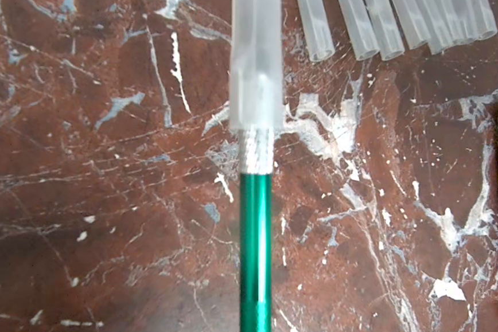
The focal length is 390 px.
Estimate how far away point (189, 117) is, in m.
0.160
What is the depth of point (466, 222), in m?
0.239
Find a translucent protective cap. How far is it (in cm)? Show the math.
Position in the image: (255, 30)
Edge pixels: (232, 29), (280, 29)
Span in the image = 280 - 232 = 48 px
Real span ≈ 1.1 cm
Depth = focal length * real span / span in the image = 390 * 1.1 / 48 = 8.9 cm
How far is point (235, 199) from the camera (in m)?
0.166
